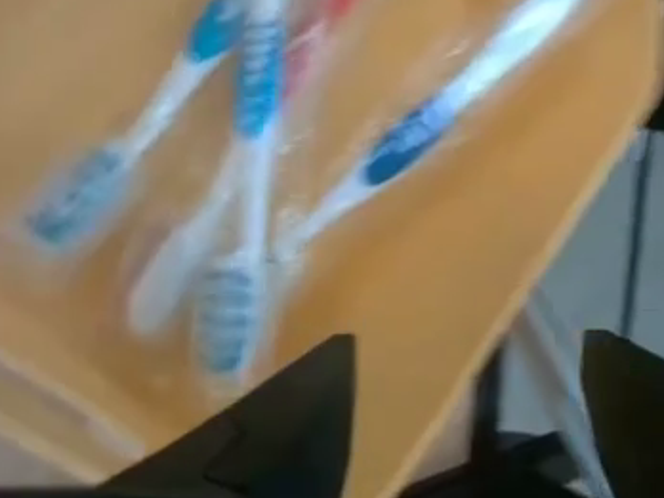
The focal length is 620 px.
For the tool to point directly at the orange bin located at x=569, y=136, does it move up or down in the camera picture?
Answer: up
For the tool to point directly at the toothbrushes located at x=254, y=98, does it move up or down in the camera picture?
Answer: up
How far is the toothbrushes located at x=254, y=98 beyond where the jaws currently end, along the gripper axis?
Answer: about 0.083 m
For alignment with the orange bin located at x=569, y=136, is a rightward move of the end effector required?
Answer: yes
